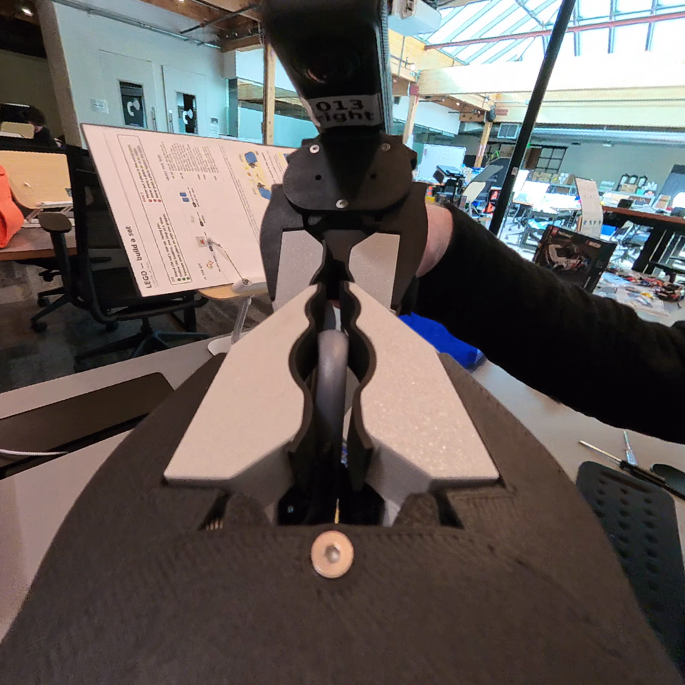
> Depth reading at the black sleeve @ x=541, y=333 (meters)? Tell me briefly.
Approximately 0.288 m.
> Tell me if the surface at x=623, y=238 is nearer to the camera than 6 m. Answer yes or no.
yes
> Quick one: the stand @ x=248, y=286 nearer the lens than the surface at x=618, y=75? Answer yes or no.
yes
